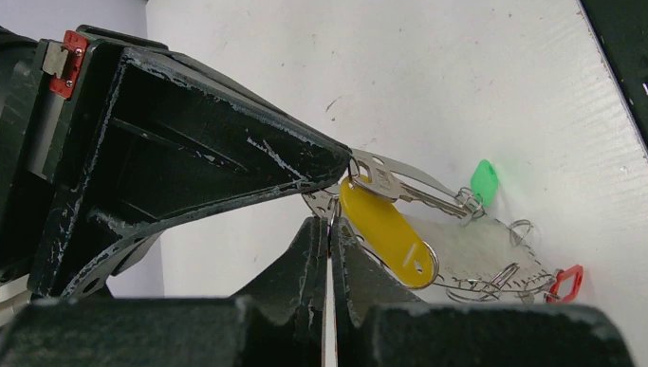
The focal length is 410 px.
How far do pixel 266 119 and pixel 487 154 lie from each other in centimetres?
21.9

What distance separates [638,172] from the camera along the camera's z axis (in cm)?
23.8

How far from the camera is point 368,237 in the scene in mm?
159

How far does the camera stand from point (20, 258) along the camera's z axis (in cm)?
16.3

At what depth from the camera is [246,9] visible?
1.938ft

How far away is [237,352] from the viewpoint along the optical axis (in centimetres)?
3.2

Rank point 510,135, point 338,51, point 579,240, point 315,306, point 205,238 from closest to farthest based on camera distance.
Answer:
point 315,306, point 579,240, point 510,135, point 338,51, point 205,238

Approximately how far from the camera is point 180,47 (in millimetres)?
742

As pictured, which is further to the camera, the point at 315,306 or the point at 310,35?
the point at 310,35

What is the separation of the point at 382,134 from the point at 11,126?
301 mm

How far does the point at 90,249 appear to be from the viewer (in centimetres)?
16.9

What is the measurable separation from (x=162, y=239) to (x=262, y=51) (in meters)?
0.412

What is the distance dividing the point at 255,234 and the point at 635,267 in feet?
1.362

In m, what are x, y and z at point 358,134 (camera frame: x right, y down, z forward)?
(0.035, -0.051, 0.420)

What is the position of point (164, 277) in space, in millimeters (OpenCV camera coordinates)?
(-291, 172, 762)

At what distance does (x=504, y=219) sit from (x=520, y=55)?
12.2 centimetres

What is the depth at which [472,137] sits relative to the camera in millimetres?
323

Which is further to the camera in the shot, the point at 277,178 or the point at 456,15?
the point at 456,15

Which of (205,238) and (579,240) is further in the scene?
(205,238)

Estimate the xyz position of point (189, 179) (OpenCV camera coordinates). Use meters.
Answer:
(-0.052, -0.002, 0.161)

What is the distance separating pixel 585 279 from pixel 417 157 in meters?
0.159

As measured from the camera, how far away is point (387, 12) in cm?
39.7

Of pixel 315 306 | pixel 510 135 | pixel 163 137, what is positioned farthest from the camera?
pixel 510 135
